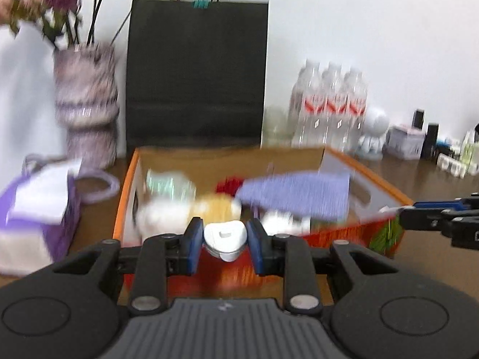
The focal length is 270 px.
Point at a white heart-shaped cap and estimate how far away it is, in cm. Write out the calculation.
Position in the image: (225, 239)
Edge pixels: (223, 222), (228, 262)
Apparent size = sqrt((228 - 223)**2 + (262 - 222)**2) = 40 px
Actual size ~ 2.0 cm
Depth = focal length * actual size / apparent size = 270 * 2.0 / 40 = 13.5 cm
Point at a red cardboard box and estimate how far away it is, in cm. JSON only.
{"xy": [340, 233], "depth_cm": 23.7}
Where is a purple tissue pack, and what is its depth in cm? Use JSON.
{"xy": [28, 215], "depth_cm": 21.3}
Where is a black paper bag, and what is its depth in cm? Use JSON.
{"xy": [197, 70], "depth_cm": 46.2}
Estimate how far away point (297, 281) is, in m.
0.070
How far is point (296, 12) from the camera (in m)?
0.548
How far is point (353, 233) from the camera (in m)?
0.244
